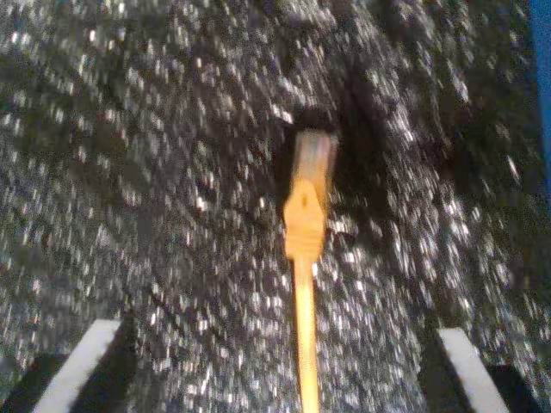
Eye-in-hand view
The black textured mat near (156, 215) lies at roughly 15.6 centimeters from the camera.
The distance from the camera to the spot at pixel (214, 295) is 17.0 centimeters.
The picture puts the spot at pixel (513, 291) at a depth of 19.5 centimeters.
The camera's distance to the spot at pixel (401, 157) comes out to 17.1 centimeters.
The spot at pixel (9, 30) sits 13.3 centimeters from the camera.
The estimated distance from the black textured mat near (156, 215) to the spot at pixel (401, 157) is 8.0 centimeters.
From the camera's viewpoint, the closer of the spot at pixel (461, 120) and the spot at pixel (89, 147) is the spot at pixel (89, 147).
